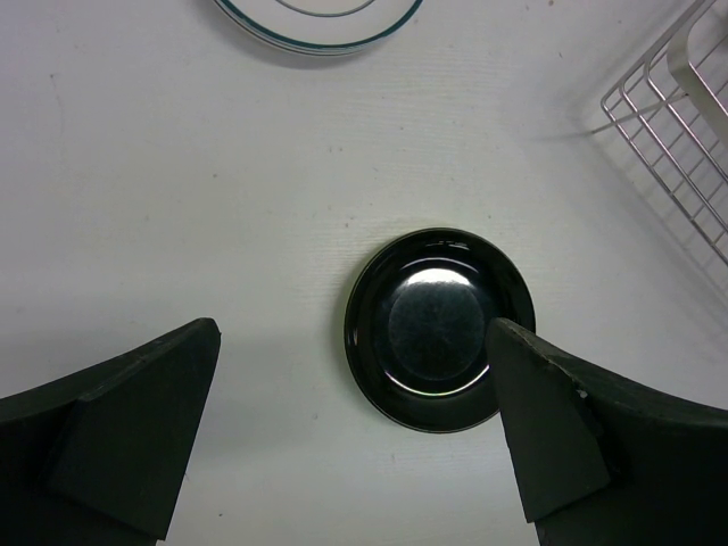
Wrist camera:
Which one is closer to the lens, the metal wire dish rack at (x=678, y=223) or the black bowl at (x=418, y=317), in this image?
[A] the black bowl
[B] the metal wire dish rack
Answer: A
